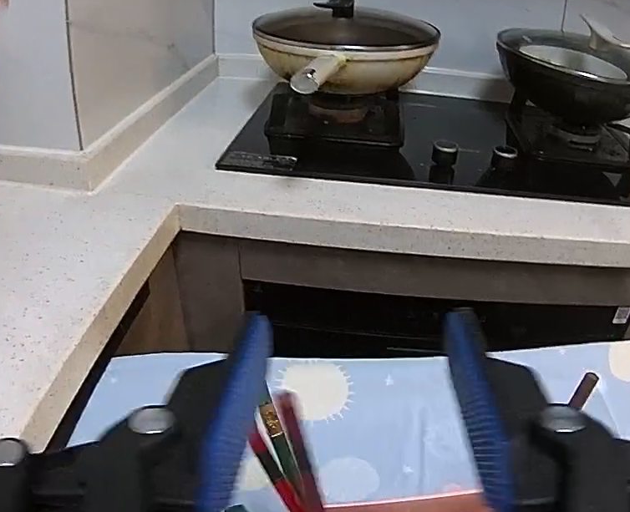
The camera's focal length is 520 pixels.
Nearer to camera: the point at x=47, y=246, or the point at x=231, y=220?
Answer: the point at x=47, y=246
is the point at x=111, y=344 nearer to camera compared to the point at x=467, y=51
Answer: yes
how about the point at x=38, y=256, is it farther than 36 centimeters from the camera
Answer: yes
